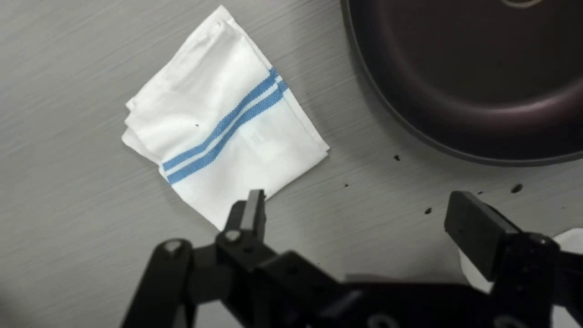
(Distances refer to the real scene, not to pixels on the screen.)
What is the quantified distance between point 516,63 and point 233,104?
255 millimetres

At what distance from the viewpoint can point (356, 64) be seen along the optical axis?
305 mm

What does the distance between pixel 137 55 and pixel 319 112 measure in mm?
178

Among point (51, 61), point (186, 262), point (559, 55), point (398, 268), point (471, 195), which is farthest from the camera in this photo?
point (398, 268)

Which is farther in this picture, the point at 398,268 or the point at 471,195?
the point at 398,268

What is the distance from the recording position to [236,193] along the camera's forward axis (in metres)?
0.35

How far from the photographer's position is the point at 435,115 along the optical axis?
0.31 m

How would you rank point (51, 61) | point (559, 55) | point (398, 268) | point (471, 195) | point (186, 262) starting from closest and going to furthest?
point (186, 262)
point (471, 195)
point (559, 55)
point (51, 61)
point (398, 268)

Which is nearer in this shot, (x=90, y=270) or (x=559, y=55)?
(x=559, y=55)

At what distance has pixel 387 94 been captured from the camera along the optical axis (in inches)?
10.86

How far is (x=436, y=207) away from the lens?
361 mm

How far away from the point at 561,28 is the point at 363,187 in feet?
0.72

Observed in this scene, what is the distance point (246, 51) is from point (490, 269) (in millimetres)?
252

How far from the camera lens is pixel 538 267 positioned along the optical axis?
0.10 metres

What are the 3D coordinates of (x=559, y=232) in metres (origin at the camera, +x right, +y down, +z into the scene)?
(0.293, 0.074, 0.367)

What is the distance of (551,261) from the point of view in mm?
105

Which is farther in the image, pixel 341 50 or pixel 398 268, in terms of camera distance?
pixel 398 268

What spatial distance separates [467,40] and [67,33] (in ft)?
1.17

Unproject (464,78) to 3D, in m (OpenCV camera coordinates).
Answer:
(0.155, -0.078, 0.301)

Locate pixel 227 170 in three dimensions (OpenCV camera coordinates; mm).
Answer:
(-67, 6, 345)

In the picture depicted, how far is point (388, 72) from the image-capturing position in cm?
29.8

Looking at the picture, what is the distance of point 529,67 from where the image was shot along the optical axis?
0.969 feet
